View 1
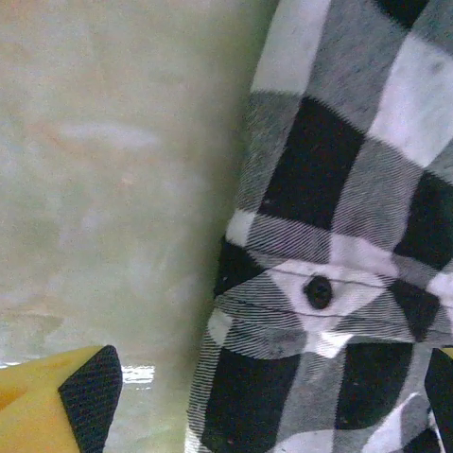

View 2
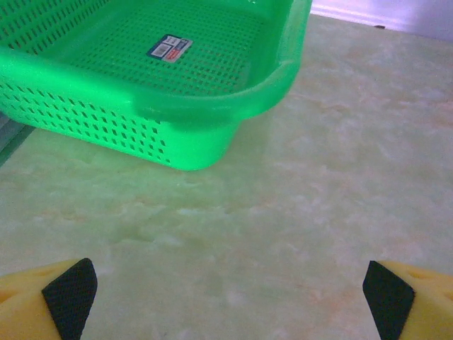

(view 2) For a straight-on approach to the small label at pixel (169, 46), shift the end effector 7 cm left and 4 cm up.
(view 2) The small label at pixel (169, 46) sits 32 cm from the camera.
